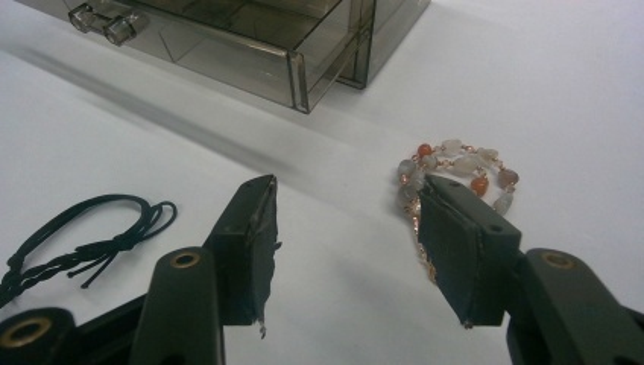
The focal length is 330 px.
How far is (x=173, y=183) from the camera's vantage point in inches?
6.48

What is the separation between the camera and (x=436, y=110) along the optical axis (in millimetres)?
193

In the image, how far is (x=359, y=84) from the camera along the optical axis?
20.1 cm

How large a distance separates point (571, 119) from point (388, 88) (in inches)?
4.17

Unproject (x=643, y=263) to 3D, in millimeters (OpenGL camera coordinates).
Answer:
(135, -34, -138)

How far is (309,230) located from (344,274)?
25mm

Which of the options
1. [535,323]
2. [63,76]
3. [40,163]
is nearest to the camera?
[535,323]

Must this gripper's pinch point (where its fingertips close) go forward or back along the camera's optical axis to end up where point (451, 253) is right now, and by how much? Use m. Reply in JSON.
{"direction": "back", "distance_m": 0.034}

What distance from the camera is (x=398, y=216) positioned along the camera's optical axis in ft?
0.499

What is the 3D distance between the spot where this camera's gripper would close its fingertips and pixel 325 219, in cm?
4.2

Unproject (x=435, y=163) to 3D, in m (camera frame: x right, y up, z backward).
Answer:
(0.055, 0.009, -0.161)

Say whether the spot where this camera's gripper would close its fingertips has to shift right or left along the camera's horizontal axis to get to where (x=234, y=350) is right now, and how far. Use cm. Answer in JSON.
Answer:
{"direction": "left", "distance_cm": 4.1}

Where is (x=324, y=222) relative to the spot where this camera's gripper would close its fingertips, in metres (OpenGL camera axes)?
(-0.008, -0.012, -0.039)

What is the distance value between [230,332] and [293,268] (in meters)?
0.034

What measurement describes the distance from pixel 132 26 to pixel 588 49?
0.286 meters

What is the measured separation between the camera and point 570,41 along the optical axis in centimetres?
23.4

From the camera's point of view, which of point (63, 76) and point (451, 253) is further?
point (63, 76)

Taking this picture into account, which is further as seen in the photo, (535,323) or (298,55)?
(298,55)

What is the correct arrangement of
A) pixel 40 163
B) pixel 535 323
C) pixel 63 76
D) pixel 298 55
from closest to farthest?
pixel 535 323 → pixel 298 55 → pixel 40 163 → pixel 63 76

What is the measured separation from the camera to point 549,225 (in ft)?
0.488

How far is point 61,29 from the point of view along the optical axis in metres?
0.247

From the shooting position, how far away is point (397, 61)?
22.0cm

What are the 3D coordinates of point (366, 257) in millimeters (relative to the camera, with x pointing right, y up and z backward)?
(19, -32, -141)

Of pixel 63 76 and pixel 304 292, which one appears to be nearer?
pixel 304 292

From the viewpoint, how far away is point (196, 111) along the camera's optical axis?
0.637ft

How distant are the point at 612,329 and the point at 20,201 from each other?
0.220m

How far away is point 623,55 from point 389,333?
25.0 centimetres
